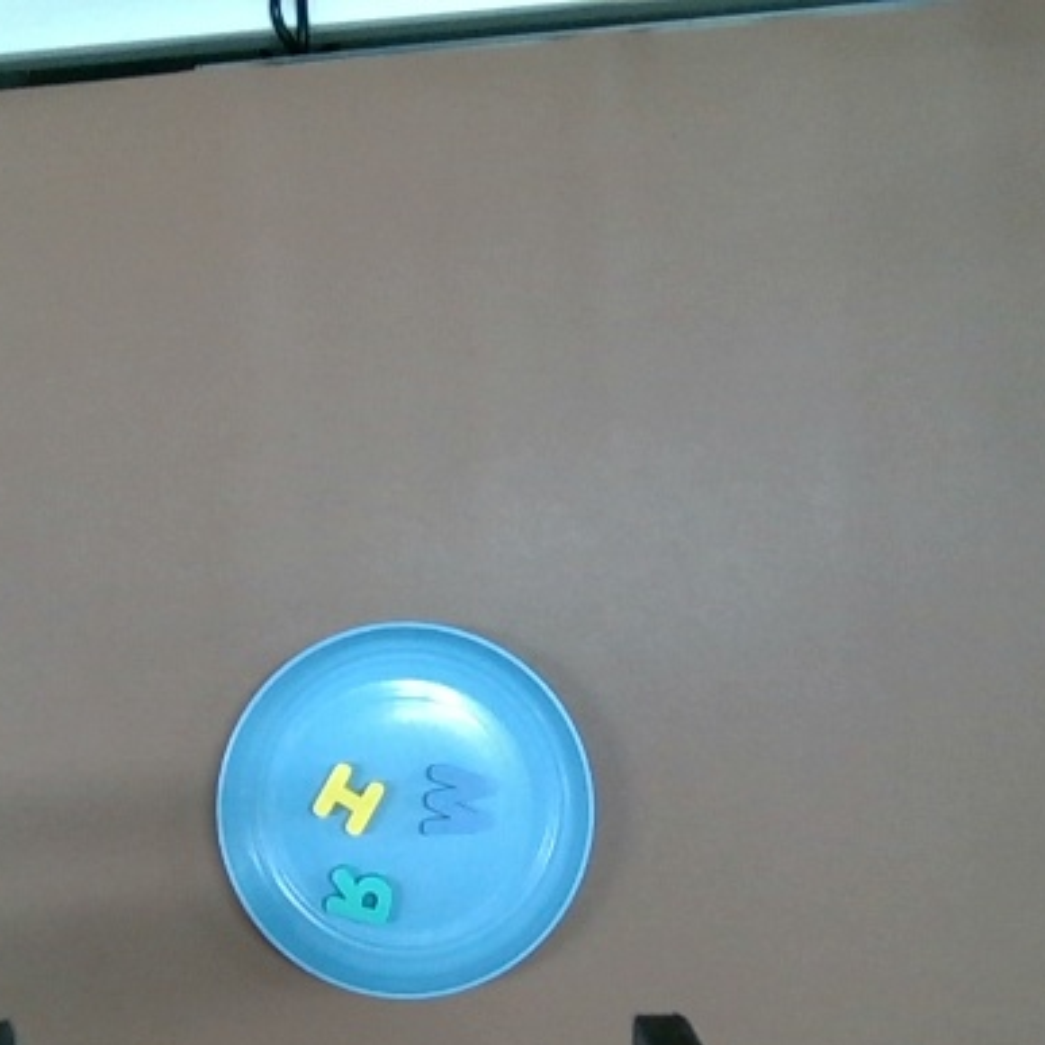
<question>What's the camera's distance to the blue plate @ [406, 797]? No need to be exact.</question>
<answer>From the viewpoint of this photo, the blue plate @ [406, 797] is 56 centimetres away.</answer>
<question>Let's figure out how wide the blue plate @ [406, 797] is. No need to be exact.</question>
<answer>The physical width of the blue plate @ [406, 797] comes out to 20 centimetres.</answer>
